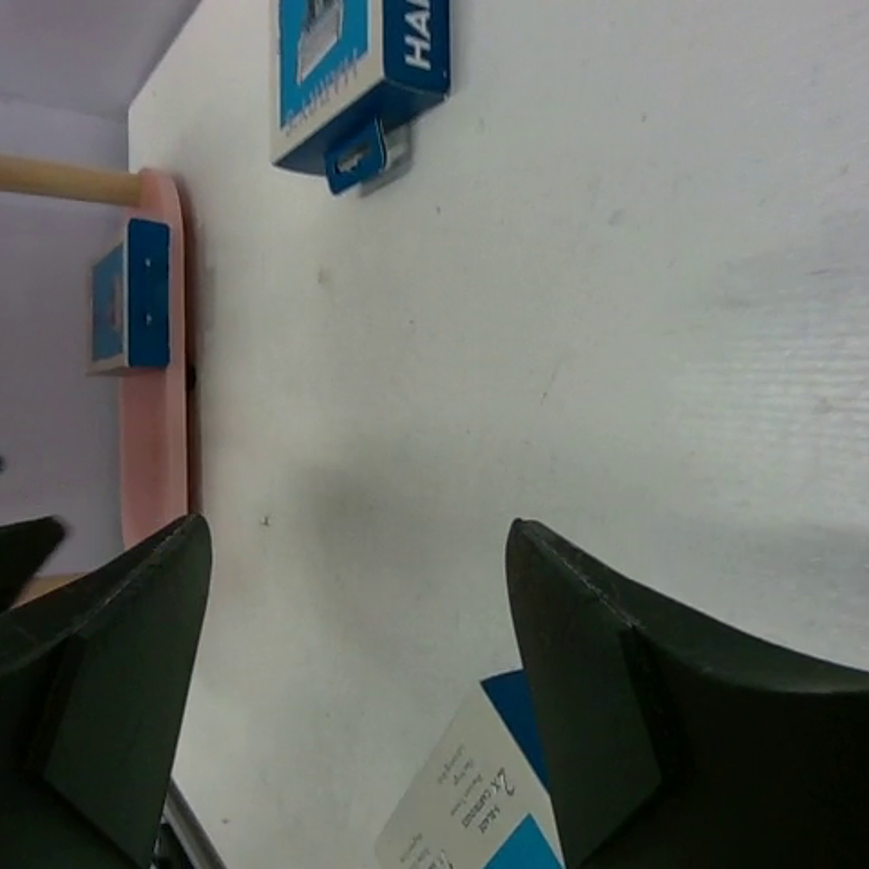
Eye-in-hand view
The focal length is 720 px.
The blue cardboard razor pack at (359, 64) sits 231 mm from the gripper's fingertips.
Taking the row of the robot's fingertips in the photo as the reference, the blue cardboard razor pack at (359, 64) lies above it.
